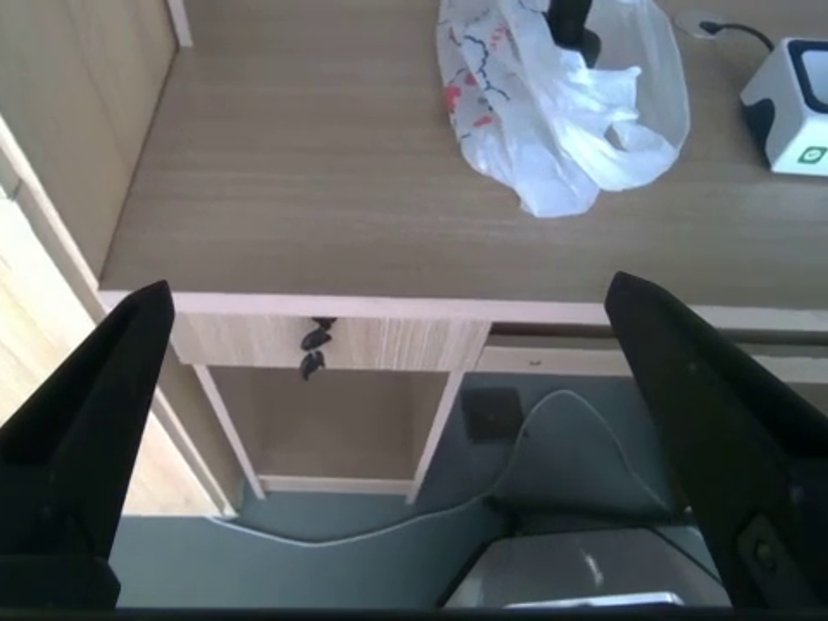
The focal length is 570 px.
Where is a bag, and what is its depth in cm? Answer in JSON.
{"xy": [570, 130], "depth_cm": 40.3}
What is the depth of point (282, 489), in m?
1.024
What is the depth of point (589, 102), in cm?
37.6
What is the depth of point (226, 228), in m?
0.465
